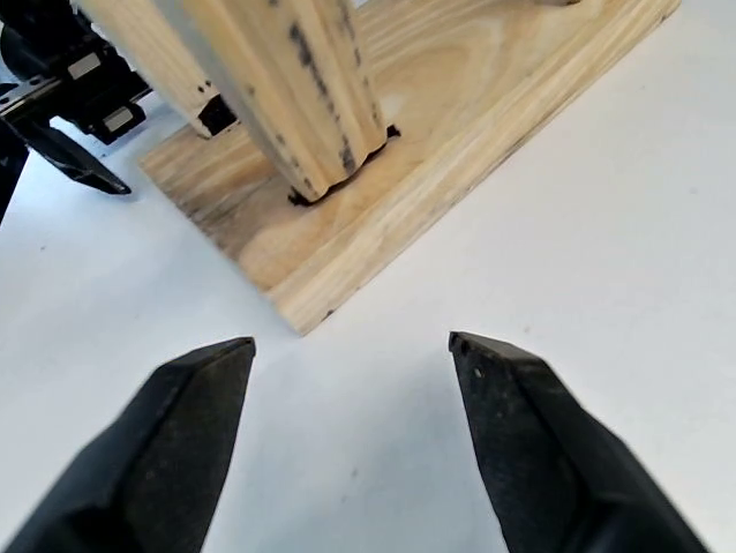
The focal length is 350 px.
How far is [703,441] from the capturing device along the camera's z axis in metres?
0.089

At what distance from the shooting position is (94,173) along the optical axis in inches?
9.46

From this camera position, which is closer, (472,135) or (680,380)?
(680,380)

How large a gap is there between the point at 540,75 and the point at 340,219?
0.363 feet

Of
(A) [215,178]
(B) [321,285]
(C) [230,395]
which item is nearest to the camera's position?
(C) [230,395]

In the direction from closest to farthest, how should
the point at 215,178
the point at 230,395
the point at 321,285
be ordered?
the point at 230,395 → the point at 321,285 → the point at 215,178

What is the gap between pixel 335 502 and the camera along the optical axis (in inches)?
3.82

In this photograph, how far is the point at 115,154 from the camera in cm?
30.5

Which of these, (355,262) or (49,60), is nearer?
(355,262)

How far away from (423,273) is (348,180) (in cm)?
5.2

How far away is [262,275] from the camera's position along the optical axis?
0.133 metres

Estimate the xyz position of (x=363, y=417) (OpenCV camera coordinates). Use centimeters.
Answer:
(-0.1, 4.6, 10.9)

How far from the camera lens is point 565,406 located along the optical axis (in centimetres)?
6.0

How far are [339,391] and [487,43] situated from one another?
0.616ft

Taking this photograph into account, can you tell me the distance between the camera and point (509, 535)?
0.065 metres

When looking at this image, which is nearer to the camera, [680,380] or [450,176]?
[680,380]

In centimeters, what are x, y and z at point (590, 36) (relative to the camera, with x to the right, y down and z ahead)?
(10.1, -10.9, 17.2)

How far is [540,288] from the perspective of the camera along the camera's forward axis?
4.91 inches

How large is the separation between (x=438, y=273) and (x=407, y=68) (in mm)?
126

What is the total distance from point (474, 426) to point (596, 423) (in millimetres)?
30

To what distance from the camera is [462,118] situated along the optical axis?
0.522ft

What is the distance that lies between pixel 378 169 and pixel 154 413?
0.411 feet

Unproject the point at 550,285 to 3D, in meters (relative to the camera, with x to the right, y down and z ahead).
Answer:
(0.064, 0.004, 0.125)
